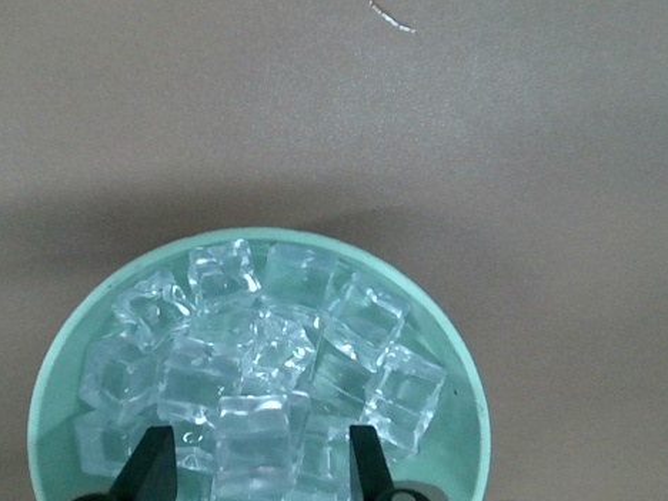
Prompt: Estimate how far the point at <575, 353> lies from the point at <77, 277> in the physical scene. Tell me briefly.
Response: It comes to 19.3 cm.

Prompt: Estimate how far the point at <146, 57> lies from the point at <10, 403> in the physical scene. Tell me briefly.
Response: It comes to 14.2 cm.

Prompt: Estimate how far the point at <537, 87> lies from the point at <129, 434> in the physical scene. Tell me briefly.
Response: It comes to 18.4 cm.

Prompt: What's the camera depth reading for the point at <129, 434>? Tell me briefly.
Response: Approximately 17.3 cm.

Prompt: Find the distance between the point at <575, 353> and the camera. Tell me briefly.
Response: Depth: 22.0 cm.

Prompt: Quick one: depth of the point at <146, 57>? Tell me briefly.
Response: The camera is 19.0 cm from the point at <146, 57>.

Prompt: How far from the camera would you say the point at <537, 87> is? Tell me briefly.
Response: I'd say 20.2 cm.

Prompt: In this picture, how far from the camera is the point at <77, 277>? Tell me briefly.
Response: Looks like 20.1 cm.

